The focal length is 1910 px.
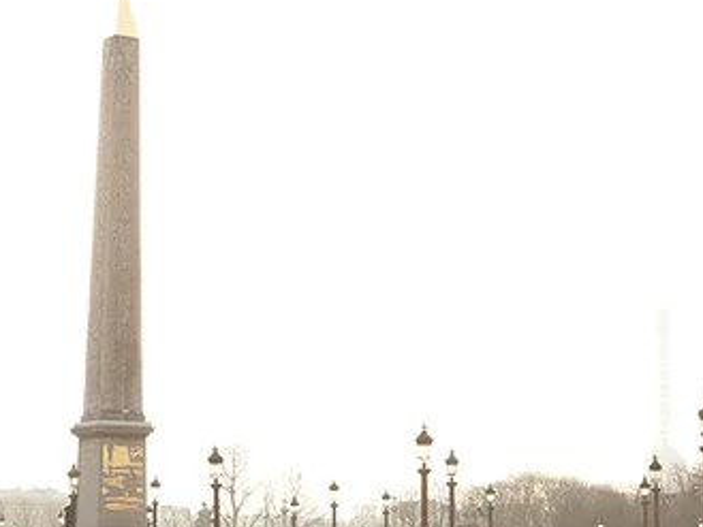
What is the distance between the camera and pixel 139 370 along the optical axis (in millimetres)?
66939

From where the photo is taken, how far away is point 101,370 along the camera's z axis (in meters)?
66.3

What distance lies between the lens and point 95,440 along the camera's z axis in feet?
221

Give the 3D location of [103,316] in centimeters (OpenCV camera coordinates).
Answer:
(-835, 182, 6501)

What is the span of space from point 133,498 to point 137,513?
2.53 feet

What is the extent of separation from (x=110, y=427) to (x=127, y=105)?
11.2 metres

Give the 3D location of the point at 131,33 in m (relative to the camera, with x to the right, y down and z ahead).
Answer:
(-7.43, -7.80, 65.61)

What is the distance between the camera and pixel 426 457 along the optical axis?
4592cm

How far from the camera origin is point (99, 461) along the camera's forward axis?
221 ft

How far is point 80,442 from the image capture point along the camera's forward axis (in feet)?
225

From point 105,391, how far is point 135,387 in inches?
43.3

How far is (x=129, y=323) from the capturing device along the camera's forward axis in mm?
65328

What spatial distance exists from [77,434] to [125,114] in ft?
38.4

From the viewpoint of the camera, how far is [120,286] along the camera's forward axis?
64.8 meters

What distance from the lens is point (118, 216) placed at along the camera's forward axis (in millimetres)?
64650

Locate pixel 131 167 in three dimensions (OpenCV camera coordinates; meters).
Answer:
(-7.36, -3.21, 64.76)
